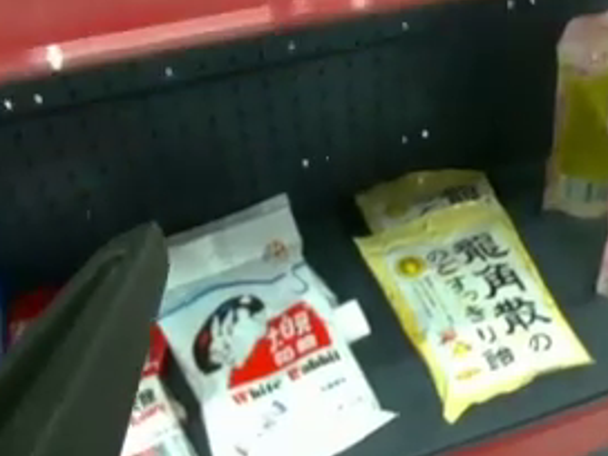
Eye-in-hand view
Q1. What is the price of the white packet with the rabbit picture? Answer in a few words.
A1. Can't tell from the photo.

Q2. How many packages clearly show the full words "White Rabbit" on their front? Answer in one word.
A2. One

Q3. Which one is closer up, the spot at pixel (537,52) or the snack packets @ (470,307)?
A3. the snack packets @ (470,307)

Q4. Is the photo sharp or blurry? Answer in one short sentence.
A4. The photo is somewhat blurry, with soft details.

